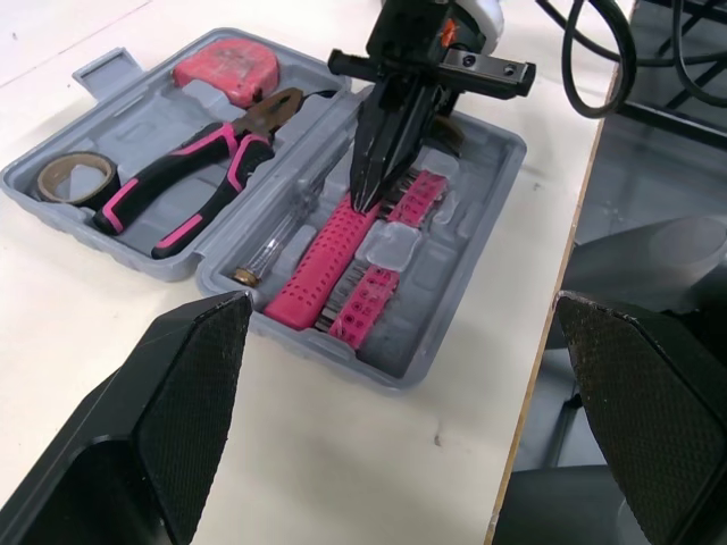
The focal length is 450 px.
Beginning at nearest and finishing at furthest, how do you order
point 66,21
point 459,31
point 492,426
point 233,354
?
point 233,354, point 492,426, point 459,31, point 66,21

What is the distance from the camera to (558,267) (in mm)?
268

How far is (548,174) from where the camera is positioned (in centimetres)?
31.3

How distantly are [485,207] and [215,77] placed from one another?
0.651 ft

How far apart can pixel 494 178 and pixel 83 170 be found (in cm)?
24.5

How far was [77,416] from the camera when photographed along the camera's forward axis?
0.060 m

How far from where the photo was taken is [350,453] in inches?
7.59

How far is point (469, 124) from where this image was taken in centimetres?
30.1

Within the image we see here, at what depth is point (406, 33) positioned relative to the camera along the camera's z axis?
0.748 feet

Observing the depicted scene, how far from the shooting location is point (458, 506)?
0.615 ft

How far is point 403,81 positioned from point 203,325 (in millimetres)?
209

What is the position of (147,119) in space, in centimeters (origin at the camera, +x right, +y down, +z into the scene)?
(-14.0, -9.7, 28.3)

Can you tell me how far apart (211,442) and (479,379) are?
0.544 ft

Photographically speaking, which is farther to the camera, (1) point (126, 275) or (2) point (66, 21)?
(2) point (66, 21)

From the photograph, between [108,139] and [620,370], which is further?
[108,139]

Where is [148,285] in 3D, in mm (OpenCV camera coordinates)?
(-111, 7, 225)

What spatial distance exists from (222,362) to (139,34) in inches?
14.50

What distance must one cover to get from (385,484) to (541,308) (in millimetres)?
128

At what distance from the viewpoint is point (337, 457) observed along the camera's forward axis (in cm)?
19.1

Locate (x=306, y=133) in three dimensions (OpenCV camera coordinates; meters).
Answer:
(-0.039, -0.088, 0.283)

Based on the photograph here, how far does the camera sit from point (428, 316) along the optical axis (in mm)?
227

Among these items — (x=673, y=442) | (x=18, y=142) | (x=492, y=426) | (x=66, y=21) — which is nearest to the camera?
(x=673, y=442)

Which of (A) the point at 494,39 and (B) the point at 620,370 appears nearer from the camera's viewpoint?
(B) the point at 620,370
